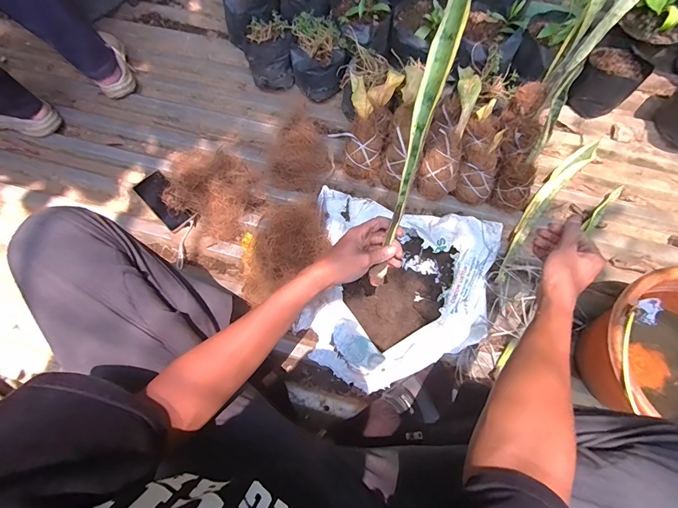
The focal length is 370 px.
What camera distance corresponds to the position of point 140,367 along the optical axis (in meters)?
0.441

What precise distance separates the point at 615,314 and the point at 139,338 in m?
0.686

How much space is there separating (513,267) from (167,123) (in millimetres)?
901

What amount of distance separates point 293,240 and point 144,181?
0.412 metres

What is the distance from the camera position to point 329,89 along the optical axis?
35.90 inches

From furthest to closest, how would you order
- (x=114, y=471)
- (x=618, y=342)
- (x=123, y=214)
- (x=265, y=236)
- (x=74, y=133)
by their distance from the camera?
(x=74, y=133)
(x=123, y=214)
(x=265, y=236)
(x=618, y=342)
(x=114, y=471)

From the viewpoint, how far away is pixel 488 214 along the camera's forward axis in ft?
2.672

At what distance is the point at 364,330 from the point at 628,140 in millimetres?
798

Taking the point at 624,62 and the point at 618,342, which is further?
the point at 624,62

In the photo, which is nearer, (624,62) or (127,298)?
(127,298)

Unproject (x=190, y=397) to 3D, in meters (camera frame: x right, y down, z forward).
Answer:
(-0.161, 0.155, 0.396)

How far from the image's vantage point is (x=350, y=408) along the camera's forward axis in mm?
691

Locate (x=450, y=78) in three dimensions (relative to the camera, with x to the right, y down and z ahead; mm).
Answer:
(248, -392, 816)

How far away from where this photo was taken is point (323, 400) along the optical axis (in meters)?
0.706

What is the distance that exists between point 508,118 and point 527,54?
0.516ft

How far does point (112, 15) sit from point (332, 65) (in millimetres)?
713

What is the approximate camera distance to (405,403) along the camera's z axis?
0.626 metres

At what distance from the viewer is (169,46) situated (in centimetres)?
103.6

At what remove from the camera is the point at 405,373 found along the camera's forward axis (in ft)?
2.202

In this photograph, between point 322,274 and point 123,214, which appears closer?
point 322,274

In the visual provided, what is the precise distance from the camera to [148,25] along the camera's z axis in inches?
41.56

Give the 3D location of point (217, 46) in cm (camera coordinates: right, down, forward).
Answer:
(-34.3, -58.5, 103.2)

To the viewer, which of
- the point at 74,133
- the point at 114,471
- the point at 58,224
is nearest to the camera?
the point at 114,471
